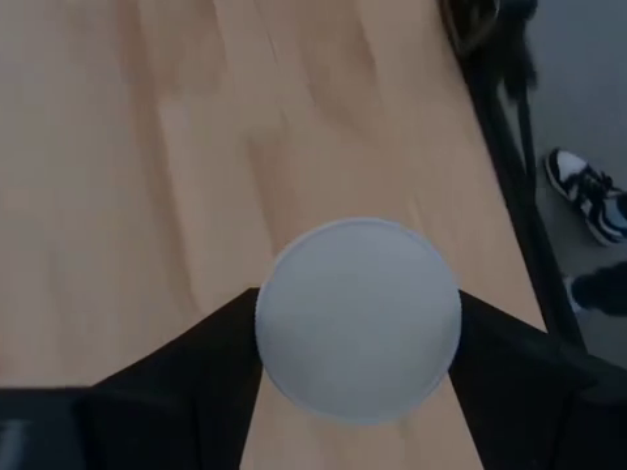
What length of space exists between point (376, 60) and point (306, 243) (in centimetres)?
22.0

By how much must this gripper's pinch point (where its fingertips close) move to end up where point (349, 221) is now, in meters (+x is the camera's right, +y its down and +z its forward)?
(-0.003, -0.023, -0.012)

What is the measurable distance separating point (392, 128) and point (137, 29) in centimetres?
17.1

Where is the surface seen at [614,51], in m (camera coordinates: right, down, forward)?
(0.969, -0.591, 1.340)

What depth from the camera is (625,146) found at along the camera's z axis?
127.2cm

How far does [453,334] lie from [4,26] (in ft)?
1.011

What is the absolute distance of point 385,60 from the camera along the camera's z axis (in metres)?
0.278

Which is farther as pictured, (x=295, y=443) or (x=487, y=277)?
(x=487, y=277)

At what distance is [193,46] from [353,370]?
24.2 centimetres

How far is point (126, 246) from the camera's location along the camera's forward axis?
237 mm

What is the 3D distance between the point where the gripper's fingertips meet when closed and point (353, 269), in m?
0.019

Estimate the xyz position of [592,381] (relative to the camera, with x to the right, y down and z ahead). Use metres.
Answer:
(0.041, 0.022, 0.061)

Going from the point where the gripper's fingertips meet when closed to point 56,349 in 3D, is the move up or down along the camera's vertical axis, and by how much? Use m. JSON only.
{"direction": "down", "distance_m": 0.040}

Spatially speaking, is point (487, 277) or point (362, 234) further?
point (487, 277)

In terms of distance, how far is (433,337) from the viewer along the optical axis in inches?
3.72

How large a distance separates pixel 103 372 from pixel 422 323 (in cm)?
19.3

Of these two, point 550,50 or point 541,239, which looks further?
point 550,50

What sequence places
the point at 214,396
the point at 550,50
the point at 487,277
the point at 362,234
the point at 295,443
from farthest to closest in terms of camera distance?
the point at 550,50 > the point at 487,277 > the point at 295,443 > the point at 362,234 > the point at 214,396

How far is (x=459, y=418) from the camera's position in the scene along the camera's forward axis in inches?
9.32

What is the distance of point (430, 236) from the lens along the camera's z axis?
257mm

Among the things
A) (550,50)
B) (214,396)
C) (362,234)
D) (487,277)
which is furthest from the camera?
(550,50)

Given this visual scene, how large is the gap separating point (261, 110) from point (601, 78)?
1470 mm

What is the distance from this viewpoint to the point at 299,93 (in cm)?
26.7

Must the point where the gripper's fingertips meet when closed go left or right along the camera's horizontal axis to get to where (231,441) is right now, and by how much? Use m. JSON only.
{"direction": "left", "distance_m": 0.027}

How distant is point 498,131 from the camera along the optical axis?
0.272 m

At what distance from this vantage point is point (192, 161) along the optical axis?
0.822 ft

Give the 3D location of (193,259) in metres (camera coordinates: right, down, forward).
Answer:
(-0.067, 0.014, 0.239)
